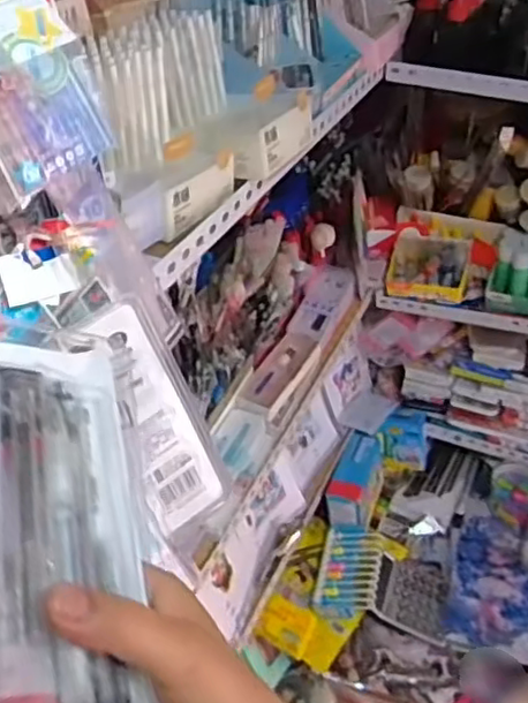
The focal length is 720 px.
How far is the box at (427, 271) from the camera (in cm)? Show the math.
Edges: (388, 261), (469, 274)
Real span ≈ 14.2 cm
Apparent span = √((469 - 388)² + (274 - 261)²) = 82 px
Distance from the camera = focal length × real span / apparent span = 720 × 14.2 / 82 = 124.7 cm
